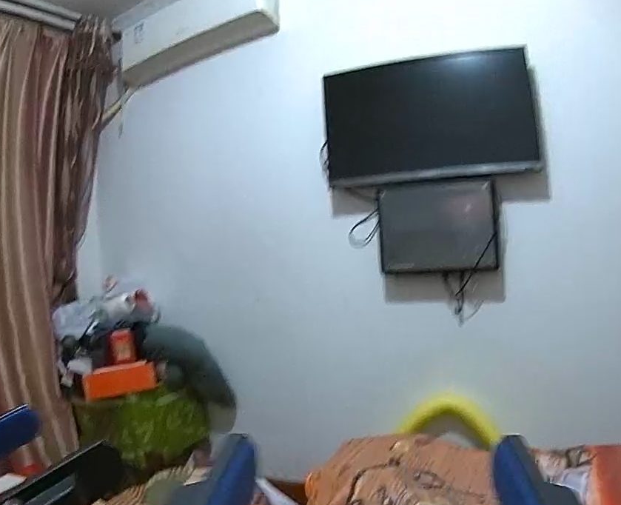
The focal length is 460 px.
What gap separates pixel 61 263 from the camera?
2028 millimetres

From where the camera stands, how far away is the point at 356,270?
1646mm

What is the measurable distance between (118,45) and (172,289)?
4.714 ft

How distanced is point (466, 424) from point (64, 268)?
194.5 cm

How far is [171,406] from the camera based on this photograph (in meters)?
1.71

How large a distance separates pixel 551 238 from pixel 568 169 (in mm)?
242

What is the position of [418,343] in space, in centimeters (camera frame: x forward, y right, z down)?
(153.8, 37.5, 31.5)

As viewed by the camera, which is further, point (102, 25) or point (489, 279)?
point (102, 25)

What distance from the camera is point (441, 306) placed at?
1.51 metres

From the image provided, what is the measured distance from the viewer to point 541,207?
1.36m

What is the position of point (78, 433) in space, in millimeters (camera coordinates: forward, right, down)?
(1674, -1025, 719)

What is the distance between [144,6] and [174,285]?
153.4 cm

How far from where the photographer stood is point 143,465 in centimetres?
148.5

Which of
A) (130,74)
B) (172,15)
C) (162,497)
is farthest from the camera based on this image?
(130,74)

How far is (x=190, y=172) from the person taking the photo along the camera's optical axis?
2.00 meters

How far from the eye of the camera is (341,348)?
65.59 inches

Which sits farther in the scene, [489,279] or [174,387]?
[174,387]

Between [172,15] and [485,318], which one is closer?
[485,318]

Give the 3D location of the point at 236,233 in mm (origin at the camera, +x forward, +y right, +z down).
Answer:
(1879, -305, -82)

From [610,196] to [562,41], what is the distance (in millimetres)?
590

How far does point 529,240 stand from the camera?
137.9 centimetres

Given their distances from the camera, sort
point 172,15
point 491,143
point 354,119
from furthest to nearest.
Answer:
point 172,15, point 354,119, point 491,143

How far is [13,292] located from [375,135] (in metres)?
1.59
